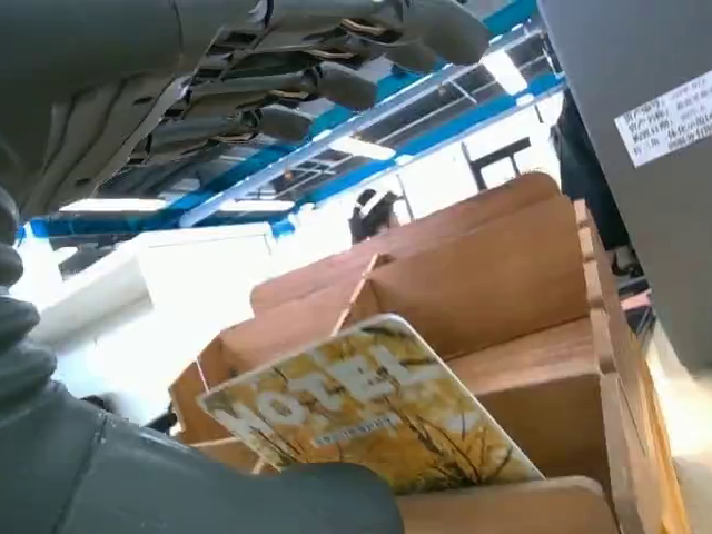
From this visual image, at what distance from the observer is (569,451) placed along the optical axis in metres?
0.11

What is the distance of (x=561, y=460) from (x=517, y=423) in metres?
0.01

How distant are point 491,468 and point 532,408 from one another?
0.02 meters

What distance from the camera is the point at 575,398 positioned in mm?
104

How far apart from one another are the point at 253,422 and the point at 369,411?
1.08 inches

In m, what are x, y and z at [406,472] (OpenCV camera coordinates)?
(0.011, 0.043, 0.100)

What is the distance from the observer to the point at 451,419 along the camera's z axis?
0.286 feet

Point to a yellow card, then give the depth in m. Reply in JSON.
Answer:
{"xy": [368, 406], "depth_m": 0.090}

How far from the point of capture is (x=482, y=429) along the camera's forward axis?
8.6 centimetres

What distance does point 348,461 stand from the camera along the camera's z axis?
0.335ft

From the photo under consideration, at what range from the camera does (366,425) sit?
3.69 inches

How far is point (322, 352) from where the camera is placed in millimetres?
85

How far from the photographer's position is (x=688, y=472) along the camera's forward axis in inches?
7.77

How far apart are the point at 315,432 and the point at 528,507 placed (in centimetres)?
4.4

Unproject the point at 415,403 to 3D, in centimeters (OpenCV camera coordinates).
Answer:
(1.1, 2.5, 8.7)
